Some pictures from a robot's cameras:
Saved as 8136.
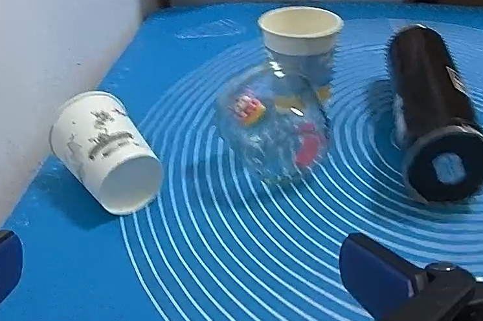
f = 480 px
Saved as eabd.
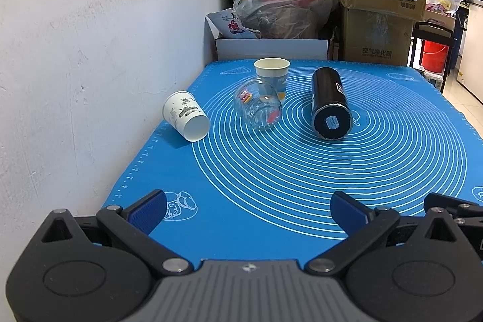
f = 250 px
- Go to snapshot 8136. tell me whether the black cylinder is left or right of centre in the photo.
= right
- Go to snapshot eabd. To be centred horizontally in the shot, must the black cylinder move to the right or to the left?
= left
